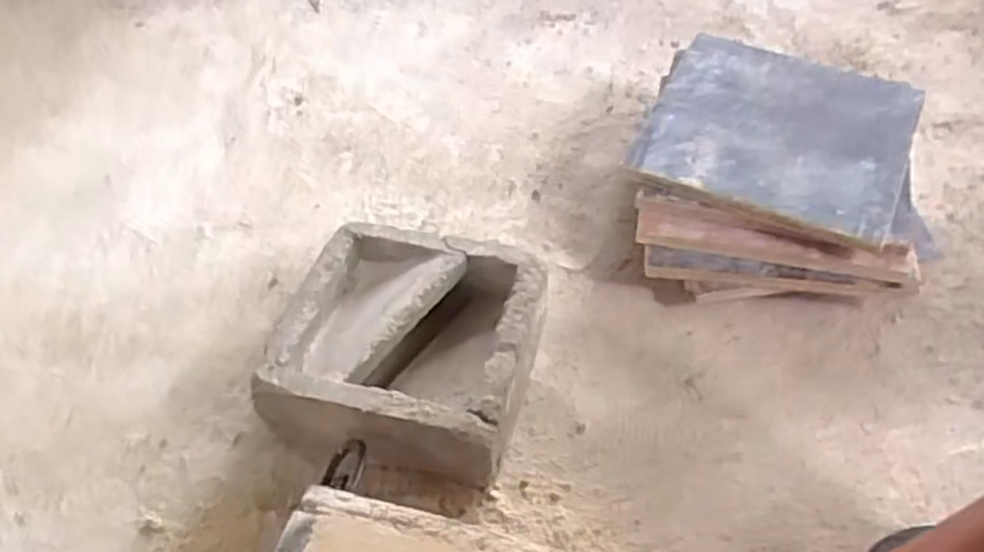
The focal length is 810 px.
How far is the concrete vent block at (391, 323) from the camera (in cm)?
70.5
